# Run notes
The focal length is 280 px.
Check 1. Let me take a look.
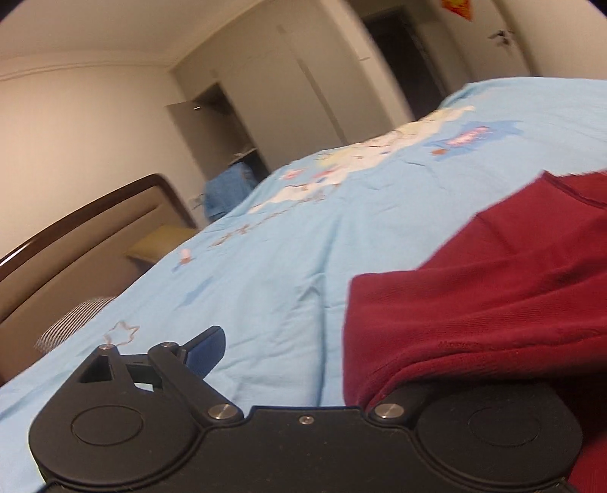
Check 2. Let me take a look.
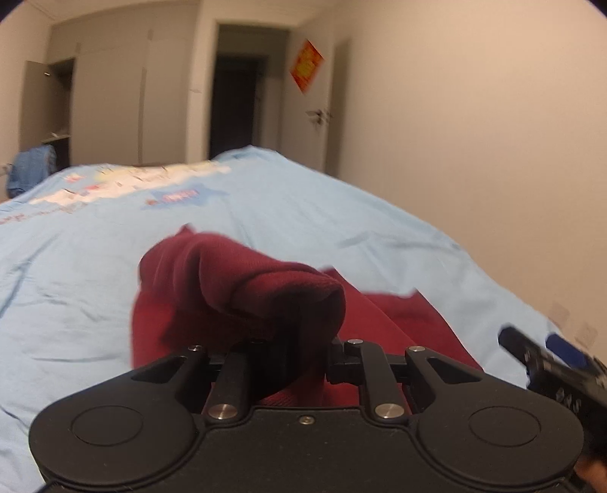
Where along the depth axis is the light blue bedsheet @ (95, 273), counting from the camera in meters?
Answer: 0.4 m.
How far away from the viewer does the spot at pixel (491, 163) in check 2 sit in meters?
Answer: 1.3 m.
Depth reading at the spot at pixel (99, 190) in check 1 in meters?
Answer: 1.7 m.
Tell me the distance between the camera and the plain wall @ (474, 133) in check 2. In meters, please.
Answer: 1.3 m.
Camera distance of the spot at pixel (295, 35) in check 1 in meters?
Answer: 2.3 m.
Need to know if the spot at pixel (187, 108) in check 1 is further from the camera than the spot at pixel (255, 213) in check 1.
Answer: Yes.
